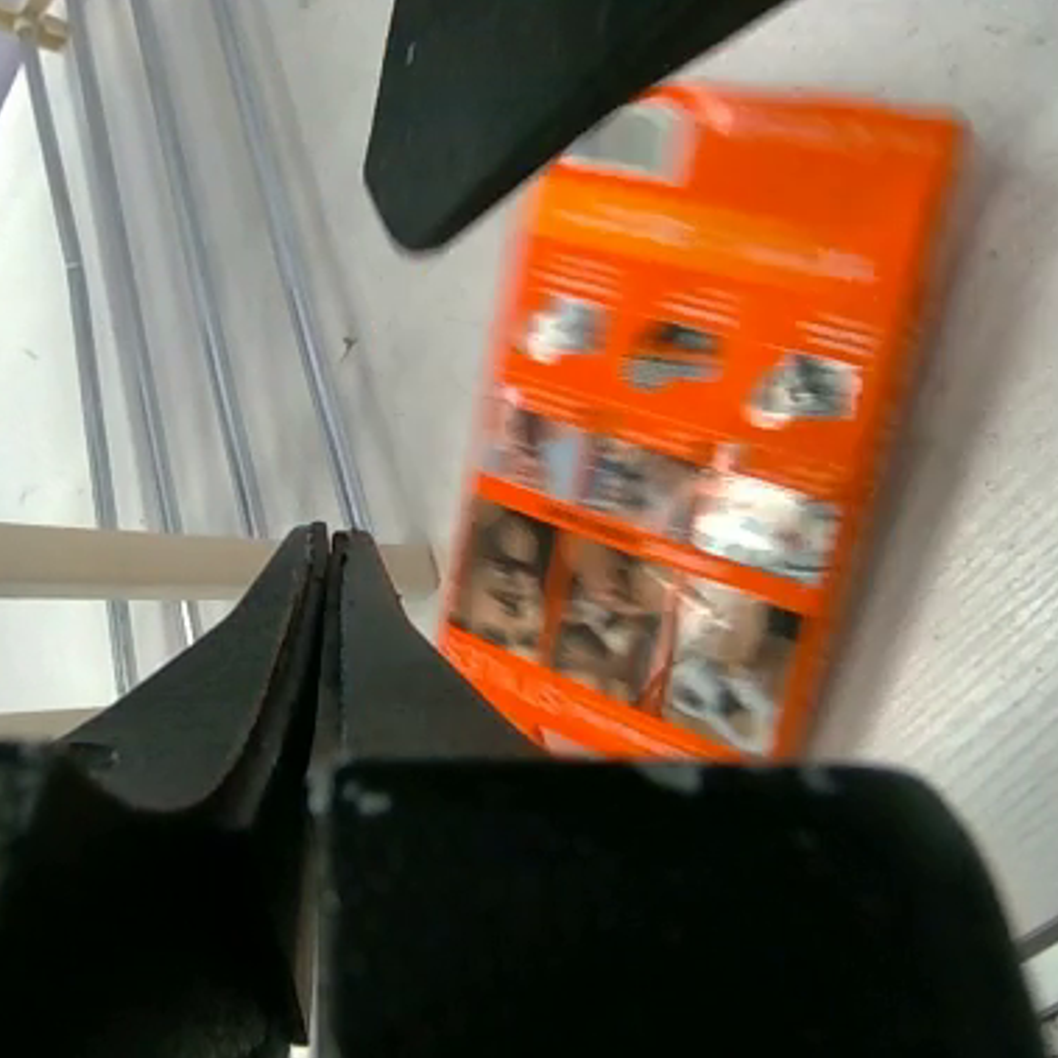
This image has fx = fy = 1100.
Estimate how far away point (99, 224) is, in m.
0.616
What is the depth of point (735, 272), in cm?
28.4
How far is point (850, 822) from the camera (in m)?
0.032
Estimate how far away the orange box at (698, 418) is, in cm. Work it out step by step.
True size: about 10.0 cm
Edges: (493, 372), (879, 460)
Size in pixels = sqrt((879 - 493)^2 + (460 - 372)^2) = 396 px
Distance from the camera = focal length * true size / size in pixels = 1100 * 10.0 / 396 = 27.8 cm
